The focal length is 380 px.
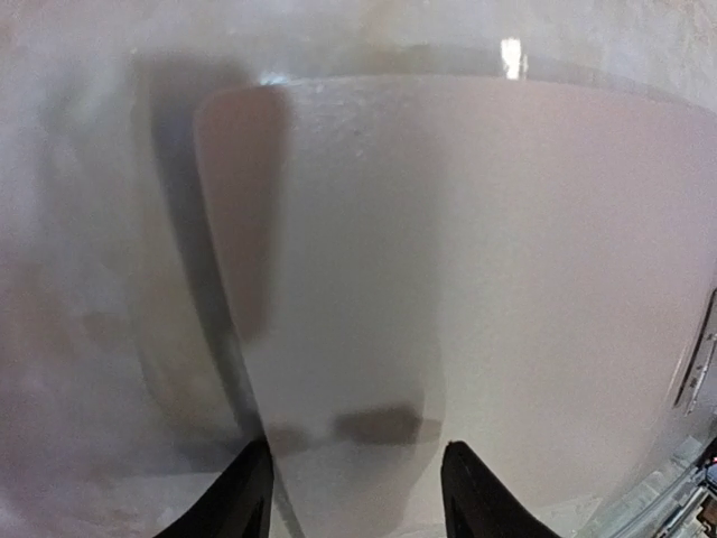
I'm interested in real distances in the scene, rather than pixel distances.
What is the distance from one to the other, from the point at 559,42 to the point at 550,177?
0.039m

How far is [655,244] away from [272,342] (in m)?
0.147

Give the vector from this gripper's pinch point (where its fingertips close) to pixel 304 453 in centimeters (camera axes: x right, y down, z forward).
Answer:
(-1.5, 0.0, 0.5)

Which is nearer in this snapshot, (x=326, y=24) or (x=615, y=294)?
(x=326, y=24)

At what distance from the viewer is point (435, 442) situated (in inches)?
4.43

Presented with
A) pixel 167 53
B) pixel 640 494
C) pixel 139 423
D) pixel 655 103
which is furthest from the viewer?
pixel 640 494

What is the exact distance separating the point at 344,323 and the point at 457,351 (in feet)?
0.116

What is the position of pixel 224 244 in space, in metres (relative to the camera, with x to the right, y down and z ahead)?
(-0.026, -0.004, 0.074)

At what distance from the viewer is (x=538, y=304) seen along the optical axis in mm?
106

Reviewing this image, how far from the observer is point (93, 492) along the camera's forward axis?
0.268ft

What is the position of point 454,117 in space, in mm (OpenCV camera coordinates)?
(22, -33, 80)

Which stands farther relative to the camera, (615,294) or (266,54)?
(615,294)

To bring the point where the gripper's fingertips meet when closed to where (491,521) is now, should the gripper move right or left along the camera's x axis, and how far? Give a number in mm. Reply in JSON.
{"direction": "right", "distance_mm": 25}

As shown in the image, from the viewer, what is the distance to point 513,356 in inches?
4.33

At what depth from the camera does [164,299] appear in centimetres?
7.4

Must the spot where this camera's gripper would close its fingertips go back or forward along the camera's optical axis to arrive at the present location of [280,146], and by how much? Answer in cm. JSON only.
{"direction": "back", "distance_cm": 2.1}

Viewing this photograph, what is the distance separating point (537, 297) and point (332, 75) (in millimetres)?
83

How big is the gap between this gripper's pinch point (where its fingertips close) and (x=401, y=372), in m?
0.027

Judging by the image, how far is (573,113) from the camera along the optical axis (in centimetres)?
9.0

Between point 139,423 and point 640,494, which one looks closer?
point 139,423

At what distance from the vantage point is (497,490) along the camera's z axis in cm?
6.6

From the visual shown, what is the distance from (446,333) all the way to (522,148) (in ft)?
0.171

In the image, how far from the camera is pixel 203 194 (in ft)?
0.229

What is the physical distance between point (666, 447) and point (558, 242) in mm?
309

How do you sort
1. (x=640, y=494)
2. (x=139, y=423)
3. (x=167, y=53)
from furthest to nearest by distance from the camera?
1. (x=640, y=494)
2. (x=139, y=423)
3. (x=167, y=53)

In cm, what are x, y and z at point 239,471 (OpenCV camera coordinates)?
(-2.6, 4.7, 7.5)

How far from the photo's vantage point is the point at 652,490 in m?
0.291
